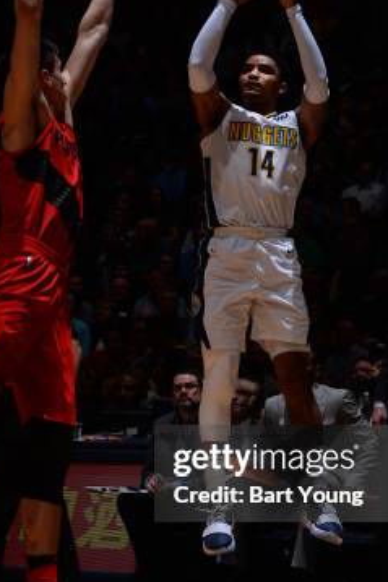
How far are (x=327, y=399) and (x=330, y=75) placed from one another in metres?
6.16

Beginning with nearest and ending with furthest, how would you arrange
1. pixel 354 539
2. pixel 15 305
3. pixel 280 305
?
pixel 15 305 → pixel 280 305 → pixel 354 539

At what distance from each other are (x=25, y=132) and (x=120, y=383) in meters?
5.69

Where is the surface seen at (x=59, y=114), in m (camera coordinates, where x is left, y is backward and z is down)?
(0.49, -5.67, -0.64)

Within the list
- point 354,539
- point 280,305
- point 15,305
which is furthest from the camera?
point 354,539

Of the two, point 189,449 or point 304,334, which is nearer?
point 304,334

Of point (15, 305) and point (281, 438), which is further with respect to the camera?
point (281, 438)

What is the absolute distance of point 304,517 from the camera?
23.0 feet

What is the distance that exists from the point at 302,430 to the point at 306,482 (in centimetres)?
55

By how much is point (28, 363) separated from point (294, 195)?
76.3 inches

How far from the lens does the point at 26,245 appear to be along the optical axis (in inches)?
209

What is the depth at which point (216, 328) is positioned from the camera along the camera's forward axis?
6.84 m

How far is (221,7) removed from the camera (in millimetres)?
6669

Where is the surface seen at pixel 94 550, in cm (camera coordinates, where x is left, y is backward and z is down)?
(59, -931, 155)

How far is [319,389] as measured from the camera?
8.82 meters

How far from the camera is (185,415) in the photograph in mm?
8973

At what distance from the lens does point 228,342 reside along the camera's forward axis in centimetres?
682

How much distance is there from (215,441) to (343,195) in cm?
603

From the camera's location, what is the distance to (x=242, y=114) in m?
6.77

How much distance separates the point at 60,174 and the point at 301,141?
5.64 ft

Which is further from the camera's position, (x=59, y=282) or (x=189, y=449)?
(x=189, y=449)

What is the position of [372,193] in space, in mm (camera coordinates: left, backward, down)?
(-1412, -12338, -770)

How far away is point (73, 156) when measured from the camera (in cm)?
555
